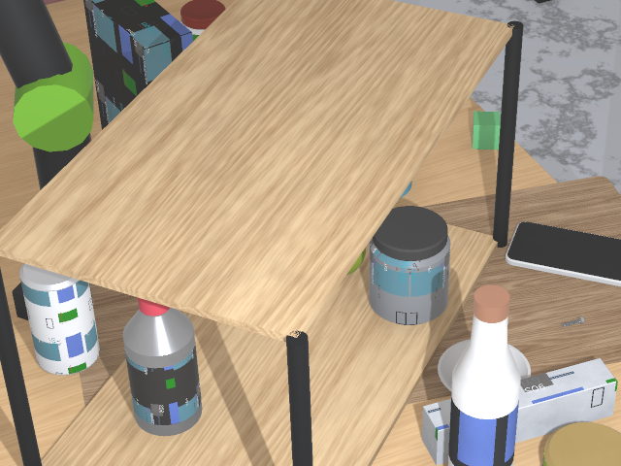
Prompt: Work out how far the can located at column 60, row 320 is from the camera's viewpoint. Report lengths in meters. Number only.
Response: 1.41

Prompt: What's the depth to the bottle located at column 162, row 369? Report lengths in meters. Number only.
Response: 1.32

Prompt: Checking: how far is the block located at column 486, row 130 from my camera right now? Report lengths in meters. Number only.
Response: 1.74

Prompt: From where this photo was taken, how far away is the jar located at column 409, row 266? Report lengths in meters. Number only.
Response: 1.44

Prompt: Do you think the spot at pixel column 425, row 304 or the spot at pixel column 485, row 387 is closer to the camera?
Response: spot at pixel column 485, row 387

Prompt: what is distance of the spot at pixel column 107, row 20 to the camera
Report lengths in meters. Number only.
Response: 1.62

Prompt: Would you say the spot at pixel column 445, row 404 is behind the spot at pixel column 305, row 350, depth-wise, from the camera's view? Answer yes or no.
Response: yes

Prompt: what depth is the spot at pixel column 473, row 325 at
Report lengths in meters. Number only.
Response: 1.20

